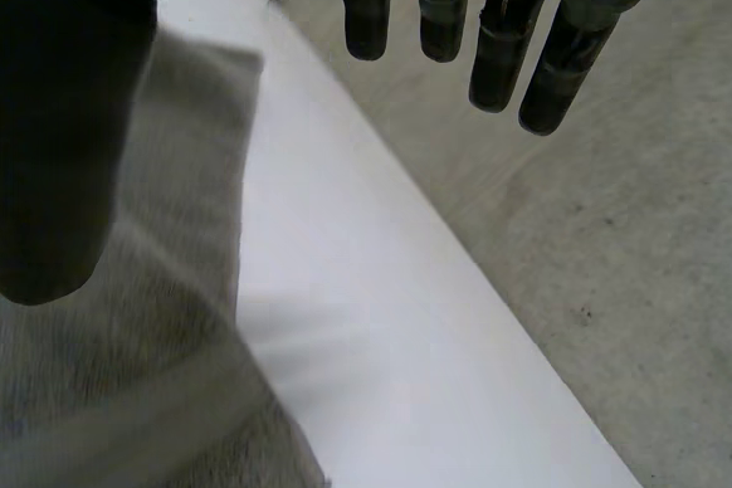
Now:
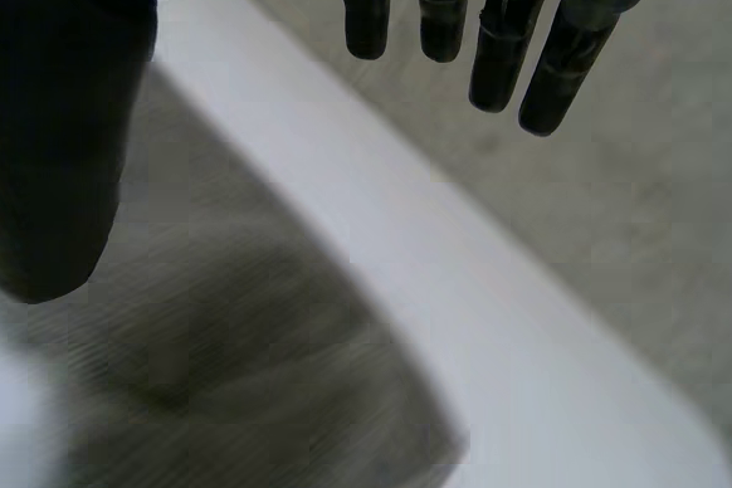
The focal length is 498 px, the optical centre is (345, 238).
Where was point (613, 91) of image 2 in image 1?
out of view
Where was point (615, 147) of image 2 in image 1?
[729, 356]
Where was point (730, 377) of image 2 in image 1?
out of view
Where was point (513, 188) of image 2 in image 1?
[605, 368]
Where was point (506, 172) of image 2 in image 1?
[600, 350]
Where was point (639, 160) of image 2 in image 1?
out of view
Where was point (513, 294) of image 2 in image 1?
out of view
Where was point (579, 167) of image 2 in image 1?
[683, 366]
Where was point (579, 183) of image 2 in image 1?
[681, 382]
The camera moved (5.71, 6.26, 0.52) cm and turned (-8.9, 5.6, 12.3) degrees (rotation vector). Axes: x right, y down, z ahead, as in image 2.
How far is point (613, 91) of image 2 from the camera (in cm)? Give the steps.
In image 1: out of view, so can't triangulate
Depth by eye ≈ 56.7 cm
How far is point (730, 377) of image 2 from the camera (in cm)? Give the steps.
In image 1: out of view, so can't triangulate
Depth by eye ≈ 57.4 cm
